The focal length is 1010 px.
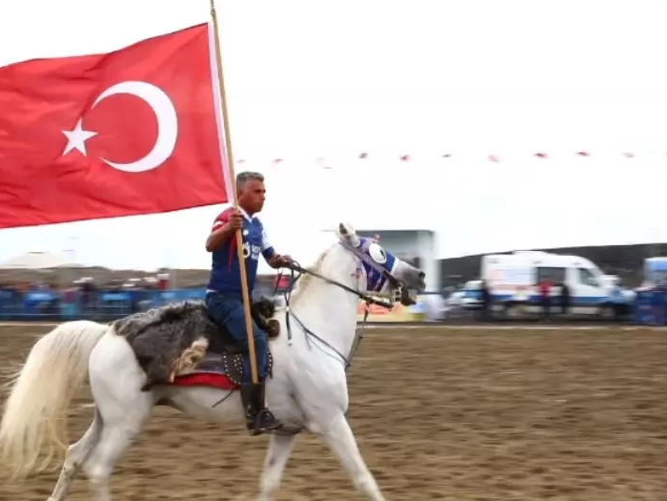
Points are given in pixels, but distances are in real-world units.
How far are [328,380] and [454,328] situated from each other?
70.2 ft

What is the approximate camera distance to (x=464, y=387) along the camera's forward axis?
15298mm

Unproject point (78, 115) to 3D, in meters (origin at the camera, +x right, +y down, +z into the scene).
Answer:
(-1.83, -0.97, 7.25)

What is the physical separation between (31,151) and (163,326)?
158cm

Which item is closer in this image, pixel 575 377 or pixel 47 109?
pixel 47 109

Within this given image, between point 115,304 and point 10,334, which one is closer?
point 10,334

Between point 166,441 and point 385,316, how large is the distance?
64.6ft

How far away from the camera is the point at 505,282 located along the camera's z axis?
105 ft

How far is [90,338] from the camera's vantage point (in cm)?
727

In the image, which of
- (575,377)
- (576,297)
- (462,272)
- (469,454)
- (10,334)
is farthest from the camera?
(462,272)

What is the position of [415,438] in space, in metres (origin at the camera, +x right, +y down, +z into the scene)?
(0.91, 2.07, 11.28)

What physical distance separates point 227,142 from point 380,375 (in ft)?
34.4

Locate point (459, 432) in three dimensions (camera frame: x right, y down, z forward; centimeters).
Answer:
(143, 206, 1161)

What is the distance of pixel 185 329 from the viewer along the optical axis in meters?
7.04

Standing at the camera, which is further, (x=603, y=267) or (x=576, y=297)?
(x=603, y=267)

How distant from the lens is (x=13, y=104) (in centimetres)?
719

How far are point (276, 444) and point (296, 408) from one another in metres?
0.42

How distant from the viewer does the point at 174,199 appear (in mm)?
7220

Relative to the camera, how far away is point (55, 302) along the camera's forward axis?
33.3 meters

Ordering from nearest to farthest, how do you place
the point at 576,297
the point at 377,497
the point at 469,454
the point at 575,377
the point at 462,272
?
the point at 377,497, the point at 469,454, the point at 575,377, the point at 576,297, the point at 462,272

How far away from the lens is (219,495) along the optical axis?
8508mm

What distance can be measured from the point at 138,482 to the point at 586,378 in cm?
915

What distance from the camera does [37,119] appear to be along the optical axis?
7.20 meters
